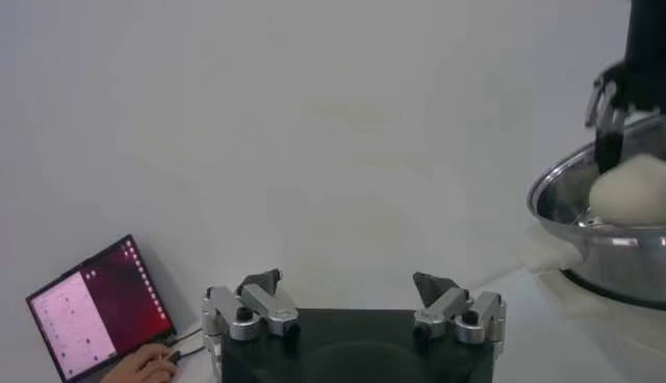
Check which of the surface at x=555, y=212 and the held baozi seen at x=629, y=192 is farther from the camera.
the surface at x=555, y=212

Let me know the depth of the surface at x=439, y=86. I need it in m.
approx. 0.630 m

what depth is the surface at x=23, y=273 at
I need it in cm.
approx. 83.2 cm

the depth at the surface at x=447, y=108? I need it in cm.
approx. 63.5 cm

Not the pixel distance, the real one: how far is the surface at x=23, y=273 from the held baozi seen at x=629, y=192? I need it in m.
approx. 1.172 m

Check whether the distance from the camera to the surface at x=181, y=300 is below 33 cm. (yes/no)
no

